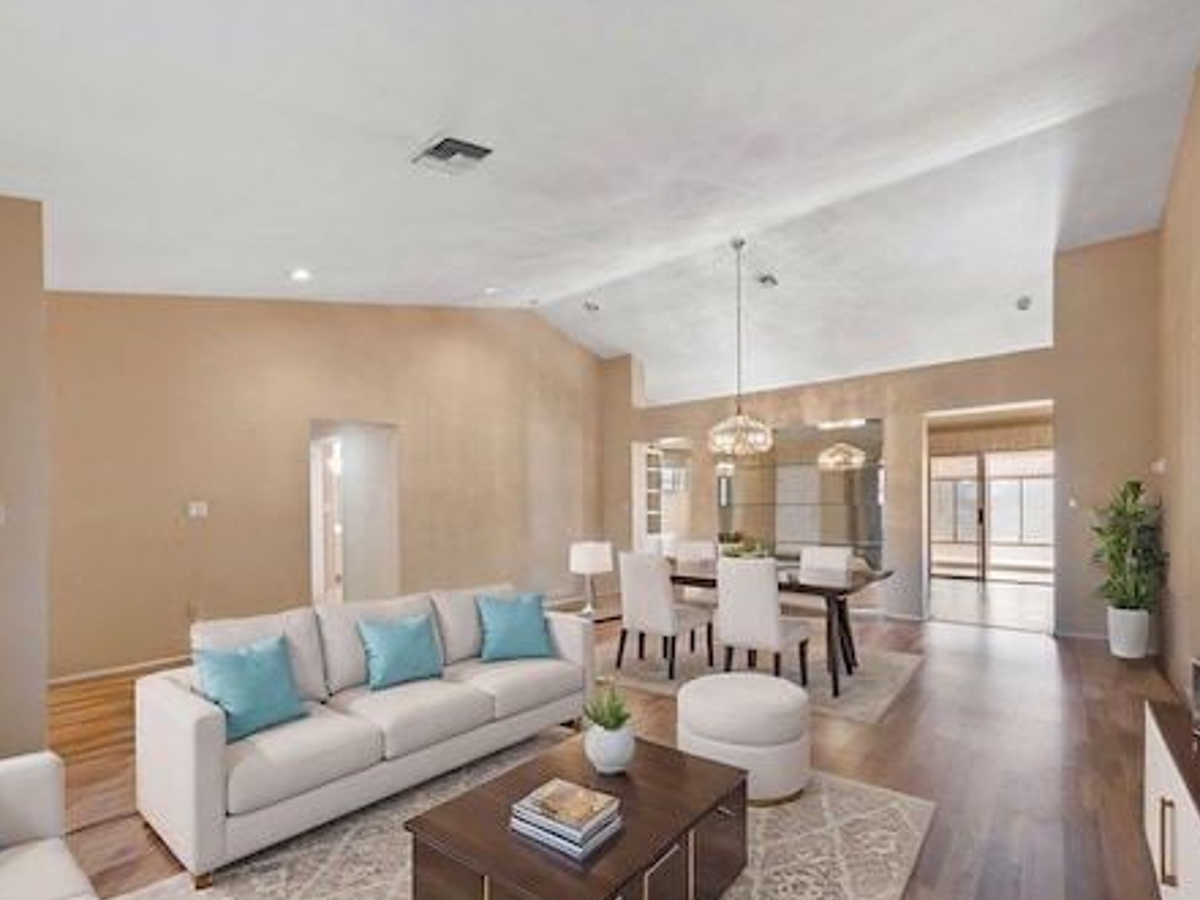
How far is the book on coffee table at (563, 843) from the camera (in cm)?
190.6
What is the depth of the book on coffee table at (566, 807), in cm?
194.1
